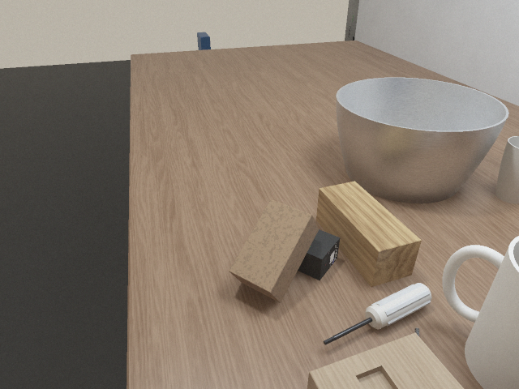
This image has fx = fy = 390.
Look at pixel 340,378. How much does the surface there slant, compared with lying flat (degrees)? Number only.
0

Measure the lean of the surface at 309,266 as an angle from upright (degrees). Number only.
0

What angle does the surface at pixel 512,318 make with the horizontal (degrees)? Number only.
90

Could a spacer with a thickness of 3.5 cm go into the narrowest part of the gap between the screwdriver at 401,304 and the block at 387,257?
no

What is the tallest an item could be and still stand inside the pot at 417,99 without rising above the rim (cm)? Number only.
11.0

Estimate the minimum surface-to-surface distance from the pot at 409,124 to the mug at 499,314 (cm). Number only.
16.8

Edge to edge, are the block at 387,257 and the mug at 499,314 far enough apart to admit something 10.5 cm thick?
no

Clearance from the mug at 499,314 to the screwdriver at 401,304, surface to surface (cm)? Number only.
1.9

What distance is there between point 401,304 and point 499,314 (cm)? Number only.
8.5

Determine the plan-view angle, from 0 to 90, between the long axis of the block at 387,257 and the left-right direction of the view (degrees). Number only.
70

